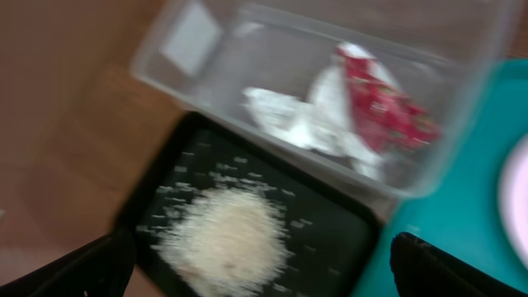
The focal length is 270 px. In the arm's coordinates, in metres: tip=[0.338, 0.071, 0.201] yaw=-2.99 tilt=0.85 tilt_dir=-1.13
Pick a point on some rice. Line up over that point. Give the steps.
Rice: at (223, 247)
Where the gripper would land: (321, 245)
Error right in the picture ≈ -0.113 m
Error up in the picture ≈ -0.004 m
Picture right, in the arm's axes = (cos(yaw), sin(yaw)) = (cos(-2.99), sin(-2.99)) = (-0.989, -0.151)
Picture up, in the arm's axes = (-sin(yaw), cos(yaw)) = (0.151, -0.989)
Move = error right × picture right + error up × picture up = -0.113 × (-0.989, -0.151) + (-0.004) × (0.151, -0.989) = (0.111, 0.021) m
Goal = tip + move = (0.338, 0.071) + (0.111, 0.021) = (0.449, 0.092) m
Length of the move = √(0.111² + 0.021²) = 0.113 m
Lined up before the move (within 0.02 m)? 0.113 ≥ 0.02, so no
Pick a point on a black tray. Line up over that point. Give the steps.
Black tray: at (332, 225)
Where the gripper would land: (321, 245)
Error right in the picture ≈ 0.012 m
Error up in the picture ≈ 0.020 m
Picture right, in the arm's axes = (cos(yaw), sin(yaw)) = (cos(-2.99), sin(-2.99)) = (-0.989, -0.151)
Picture up, in the arm's axes = (-sin(yaw), cos(yaw)) = (0.151, -0.989)
Move = error right × picture right + error up × picture up = 0.012 × (-0.989, -0.151) + 0.020 × (0.151, -0.989) = (-0.009, -0.022) m
Goal = tip + move = (0.338, 0.071) + (-0.009, -0.022) = (0.329, 0.049) m
Length of the move = √((-0.009)² + (-0.022)²) = 0.024 m
Lined up before the move (within 0.02 m)? 0.024 ≥ 0.02, so no
